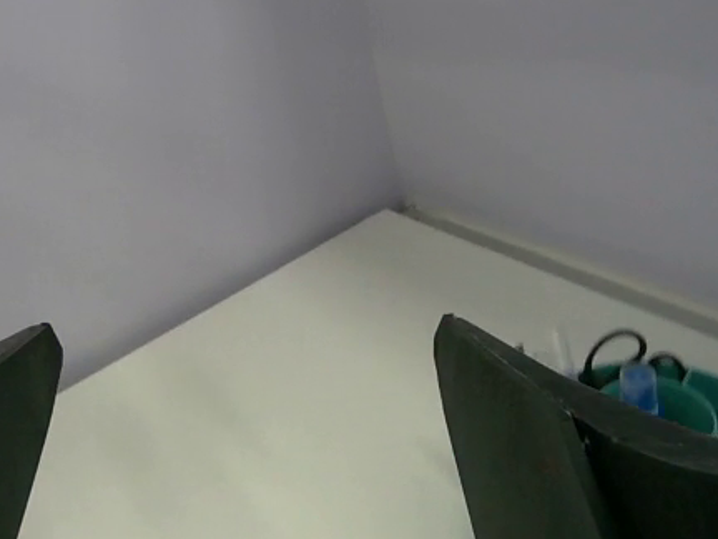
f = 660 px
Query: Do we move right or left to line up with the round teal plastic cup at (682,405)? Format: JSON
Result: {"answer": "right"}
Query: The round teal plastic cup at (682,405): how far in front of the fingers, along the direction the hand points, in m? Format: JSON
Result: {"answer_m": 0.090}
